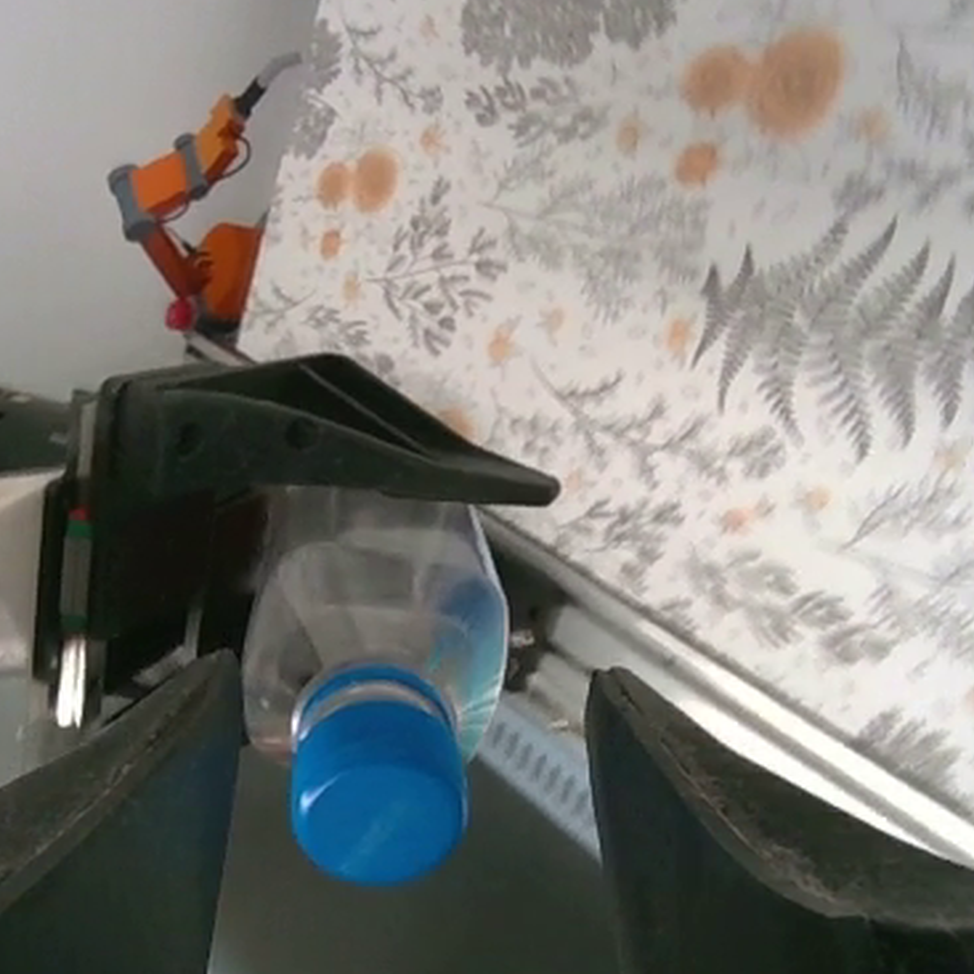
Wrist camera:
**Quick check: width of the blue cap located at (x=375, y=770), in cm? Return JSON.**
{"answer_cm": 2.9}

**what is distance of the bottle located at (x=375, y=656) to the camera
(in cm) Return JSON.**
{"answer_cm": 20.2}

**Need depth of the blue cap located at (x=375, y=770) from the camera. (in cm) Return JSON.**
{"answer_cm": 17.2}

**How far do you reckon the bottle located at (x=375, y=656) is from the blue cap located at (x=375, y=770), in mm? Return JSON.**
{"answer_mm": 34}

